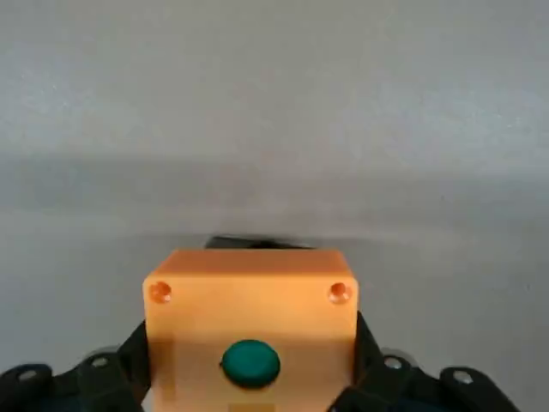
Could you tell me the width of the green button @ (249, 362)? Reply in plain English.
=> 0.022 m, roughly.
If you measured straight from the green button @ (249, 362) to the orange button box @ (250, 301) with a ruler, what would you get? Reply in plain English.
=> About 0.024 m, straight-line.
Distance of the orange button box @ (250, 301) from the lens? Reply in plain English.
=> About 0.117 m.
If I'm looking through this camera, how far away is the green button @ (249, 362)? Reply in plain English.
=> Looks like 0.120 m.
